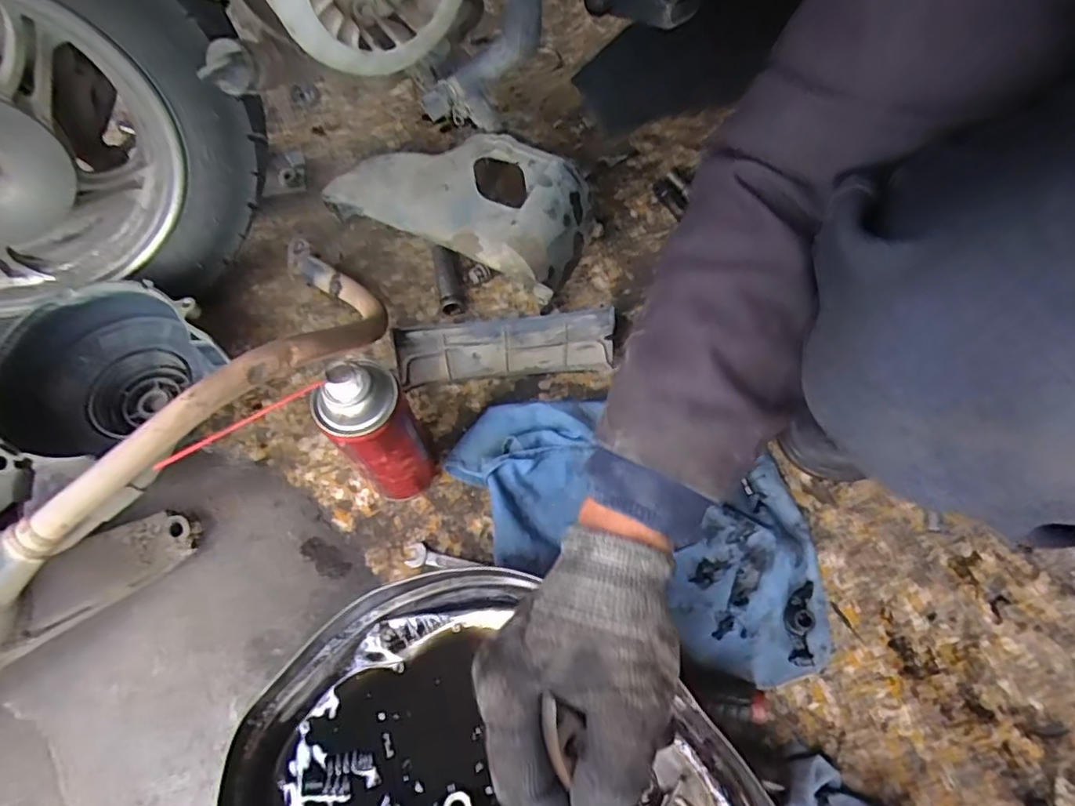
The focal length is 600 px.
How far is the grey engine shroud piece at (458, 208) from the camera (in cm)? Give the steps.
Endpoints: (337, 176), (566, 280)
Real size ≈ 25.2 cm
Size in the image = √((566 - 337)² + (280 - 176)²) = 252 px
Distance = focal length × real size / size in the image = 600 × 25.2 / 252 = 60.0 cm
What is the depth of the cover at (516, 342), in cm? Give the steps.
Endpoints: (396, 359), (614, 338)
Real size ≈ 20.7 cm
Size in the image = √((614 - 396)² + (359 - 338)²) = 219 px
Distance = focal length × real size / size in the image = 600 × 20.7 / 219 = 56.7 cm
